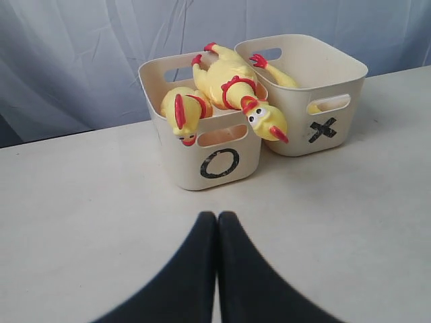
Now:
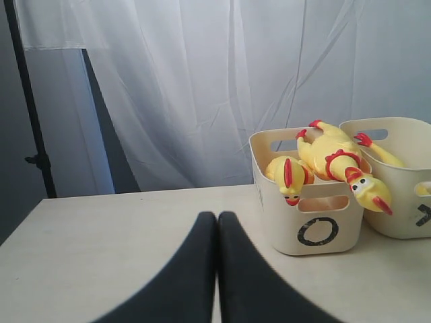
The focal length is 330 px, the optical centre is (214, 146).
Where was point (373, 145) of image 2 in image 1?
[268, 66]
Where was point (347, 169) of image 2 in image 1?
[243, 98]
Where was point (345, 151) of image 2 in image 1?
[240, 77]
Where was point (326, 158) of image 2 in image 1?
[223, 87]
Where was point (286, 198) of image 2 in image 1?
[181, 139]
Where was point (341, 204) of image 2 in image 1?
[241, 132]
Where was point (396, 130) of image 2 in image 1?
[289, 48]
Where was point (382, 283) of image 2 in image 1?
[282, 202]
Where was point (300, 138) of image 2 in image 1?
[196, 65]
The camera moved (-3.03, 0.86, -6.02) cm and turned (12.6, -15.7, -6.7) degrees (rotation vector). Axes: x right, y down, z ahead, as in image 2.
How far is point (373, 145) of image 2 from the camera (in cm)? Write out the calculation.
In image 1: (268, 66)
Lens distortion: small
With the camera's turn undone = (268, 66) rotated by (-12.6, 15.7, 6.7) degrees = (371, 149)
Shift in y = 149 - 145 = 4 px, too small to triangulate
Estimated depth ≈ 69.8 cm
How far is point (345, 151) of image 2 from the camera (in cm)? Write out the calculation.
In image 1: (240, 77)
Lens distortion: small
With the camera's turn undone = (240, 77) rotated by (-12.6, 15.7, 6.7) degrees = (338, 158)
Shift in x = 338 - 345 = -7 px, too small to triangulate
Estimated depth ≈ 51.3 cm
